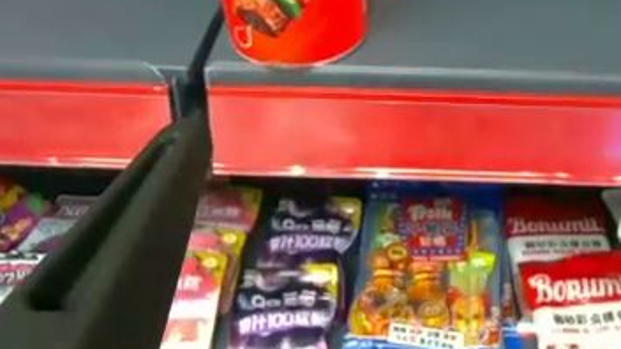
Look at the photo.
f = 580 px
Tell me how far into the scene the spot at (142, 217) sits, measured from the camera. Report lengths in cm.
About 9.8 cm
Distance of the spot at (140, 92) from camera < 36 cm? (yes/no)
Yes
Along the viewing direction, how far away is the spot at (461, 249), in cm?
About 64.2 cm
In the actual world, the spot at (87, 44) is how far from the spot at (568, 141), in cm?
About 23.6 cm
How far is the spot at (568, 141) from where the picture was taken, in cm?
About 24.3 cm
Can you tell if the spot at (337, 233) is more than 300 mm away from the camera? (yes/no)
Yes
